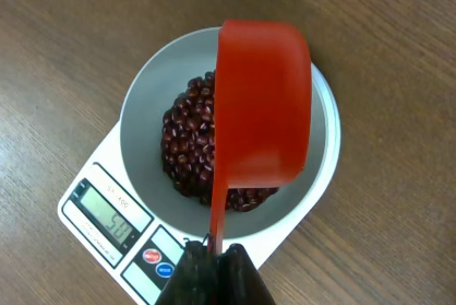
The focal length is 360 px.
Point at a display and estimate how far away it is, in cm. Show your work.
Position in the image: (92, 201)
Edge pixels: (85, 193), (127, 236)
Size in pixels = sqrt((127 - 85)**2 + (236 - 193)**2) = 60 px
Physical size ~ 4.9 cm
Depth = focal length * physical size / size in pixels = 360 * 4.9 / 60 = 29.4 cm
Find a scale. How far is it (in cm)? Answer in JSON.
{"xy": [133, 242], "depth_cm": 27.2}
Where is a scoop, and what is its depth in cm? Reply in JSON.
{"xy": [264, 66], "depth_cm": 8.6}
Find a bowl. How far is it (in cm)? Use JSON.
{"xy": [187, 58], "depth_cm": 22.4}
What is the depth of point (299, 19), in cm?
28.3
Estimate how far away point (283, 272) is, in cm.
26.4
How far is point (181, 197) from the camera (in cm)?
22.9
